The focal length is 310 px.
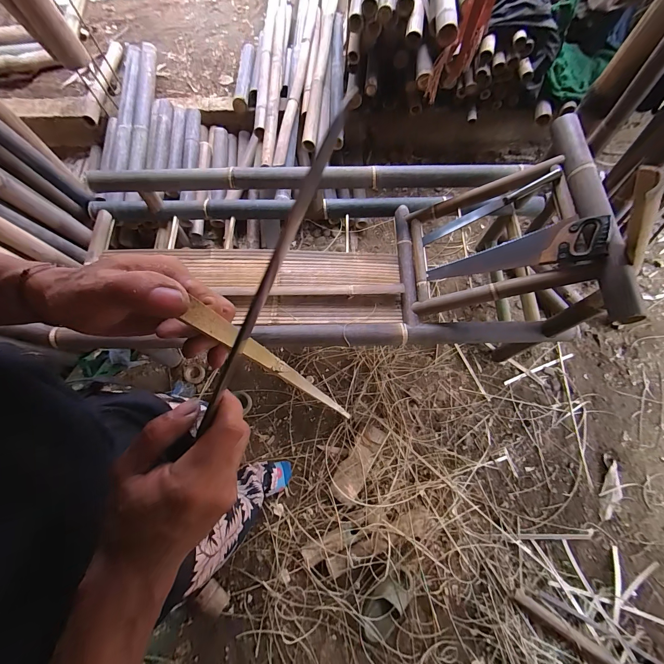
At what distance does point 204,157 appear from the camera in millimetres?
1494

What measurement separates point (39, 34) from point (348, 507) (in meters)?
2.004

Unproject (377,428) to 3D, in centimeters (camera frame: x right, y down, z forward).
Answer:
(17.3, 36.9, 120.5)

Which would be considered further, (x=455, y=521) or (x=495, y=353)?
(x=495, y=353)

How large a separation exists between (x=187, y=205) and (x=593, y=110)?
160.1 centimetres

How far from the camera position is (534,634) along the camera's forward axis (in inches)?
38.77

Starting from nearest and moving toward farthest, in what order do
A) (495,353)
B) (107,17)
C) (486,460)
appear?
(486,460), (495,353), (107,17)

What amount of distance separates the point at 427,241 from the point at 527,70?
935 mm

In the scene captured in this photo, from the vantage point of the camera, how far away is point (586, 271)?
0.812m

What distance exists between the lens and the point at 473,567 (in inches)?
41.71

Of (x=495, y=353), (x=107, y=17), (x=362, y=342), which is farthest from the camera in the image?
(x=107, y=17)

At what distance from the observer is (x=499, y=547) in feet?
3.563

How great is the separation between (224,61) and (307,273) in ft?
4.656

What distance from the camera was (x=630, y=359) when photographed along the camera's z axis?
1.306m

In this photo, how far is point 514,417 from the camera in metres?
1.241

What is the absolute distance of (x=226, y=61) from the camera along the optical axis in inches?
65.10

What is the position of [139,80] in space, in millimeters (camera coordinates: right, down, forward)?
(-912, -1191, 1486)

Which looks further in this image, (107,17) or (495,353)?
(107,17)

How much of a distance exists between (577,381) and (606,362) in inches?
6.26

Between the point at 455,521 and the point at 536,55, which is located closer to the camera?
the point at 455,521

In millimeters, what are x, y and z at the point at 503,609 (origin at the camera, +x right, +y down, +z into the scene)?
(560, 904, 1021)

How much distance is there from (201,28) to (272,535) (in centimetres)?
253.6

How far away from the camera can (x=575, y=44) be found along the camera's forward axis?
54.09 inches
